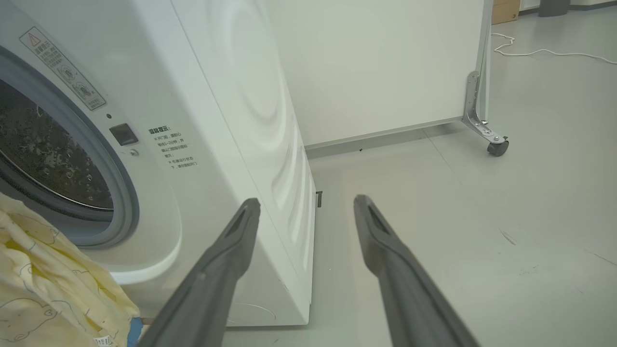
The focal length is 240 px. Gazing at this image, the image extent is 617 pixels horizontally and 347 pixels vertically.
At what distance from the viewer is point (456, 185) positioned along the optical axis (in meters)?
0.700

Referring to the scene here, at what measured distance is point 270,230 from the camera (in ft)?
1.144

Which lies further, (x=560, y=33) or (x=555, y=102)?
(x=560, y=33)

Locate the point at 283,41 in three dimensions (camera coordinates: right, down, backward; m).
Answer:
(-0.074, -0.396, -0.723)

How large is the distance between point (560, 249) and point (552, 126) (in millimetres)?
555

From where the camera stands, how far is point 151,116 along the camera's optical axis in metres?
0.215

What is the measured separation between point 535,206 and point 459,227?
0.204 meters

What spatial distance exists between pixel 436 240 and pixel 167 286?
577 mm

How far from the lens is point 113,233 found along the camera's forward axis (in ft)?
1.155

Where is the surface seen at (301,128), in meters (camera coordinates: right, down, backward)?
(-0.025, -0.159, -0.887)

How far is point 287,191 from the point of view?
469 millimetres

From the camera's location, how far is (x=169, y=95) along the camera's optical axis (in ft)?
0.670

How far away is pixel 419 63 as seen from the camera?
764 mm

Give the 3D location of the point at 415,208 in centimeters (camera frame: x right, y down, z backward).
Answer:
(30.2, 10.4, -66.9)

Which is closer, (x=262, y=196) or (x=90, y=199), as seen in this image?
(x=262, y=196)

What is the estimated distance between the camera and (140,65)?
190 millimetres

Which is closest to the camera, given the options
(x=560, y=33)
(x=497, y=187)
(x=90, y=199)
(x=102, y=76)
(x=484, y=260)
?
(x=102, y=76)

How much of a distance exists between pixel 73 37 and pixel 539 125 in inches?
47.47

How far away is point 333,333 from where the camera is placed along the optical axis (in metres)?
0.465

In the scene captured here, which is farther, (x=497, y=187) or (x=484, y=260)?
(x=497, y=187)

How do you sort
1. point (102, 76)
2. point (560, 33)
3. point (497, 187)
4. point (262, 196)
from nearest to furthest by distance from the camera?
point (102, 76)
point (262, 196)
point (497, 187)
point (560, 33)

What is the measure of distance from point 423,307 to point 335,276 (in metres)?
0.542

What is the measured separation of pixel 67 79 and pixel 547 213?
0.893m
